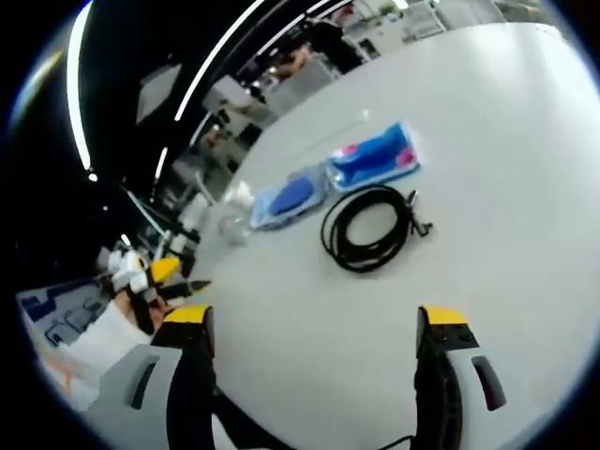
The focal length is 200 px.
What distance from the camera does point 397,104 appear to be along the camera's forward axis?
13.08 inches

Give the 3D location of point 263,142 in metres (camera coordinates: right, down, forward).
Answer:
(-0.233, -0.379, 0.914)

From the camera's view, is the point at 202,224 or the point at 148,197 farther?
the point at 148,197

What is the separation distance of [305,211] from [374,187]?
13.0cm

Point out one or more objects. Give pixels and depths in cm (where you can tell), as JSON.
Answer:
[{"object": "black cable", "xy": [367, 228]}, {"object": "tissue pack", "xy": [375, 157], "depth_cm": 26.5}, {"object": "blue pad pack", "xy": [289, 201], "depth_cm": 36.8}]

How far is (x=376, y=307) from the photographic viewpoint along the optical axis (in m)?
0.169

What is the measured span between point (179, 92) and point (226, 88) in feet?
3.553

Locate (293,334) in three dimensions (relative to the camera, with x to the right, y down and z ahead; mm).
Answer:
(-21, 139, 211)

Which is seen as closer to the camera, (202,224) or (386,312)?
(386,312)

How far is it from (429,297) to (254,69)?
13.026ft

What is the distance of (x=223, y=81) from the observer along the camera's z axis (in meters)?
2.911

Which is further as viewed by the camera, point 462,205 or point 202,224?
point 202,224

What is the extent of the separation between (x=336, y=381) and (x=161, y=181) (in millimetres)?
5207

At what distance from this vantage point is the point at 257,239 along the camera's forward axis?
39.9cm

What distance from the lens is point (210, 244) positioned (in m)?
0.621

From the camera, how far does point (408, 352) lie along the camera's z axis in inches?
4.86

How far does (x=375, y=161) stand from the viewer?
26.7 centimetres

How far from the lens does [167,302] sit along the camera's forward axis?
0.260 metres
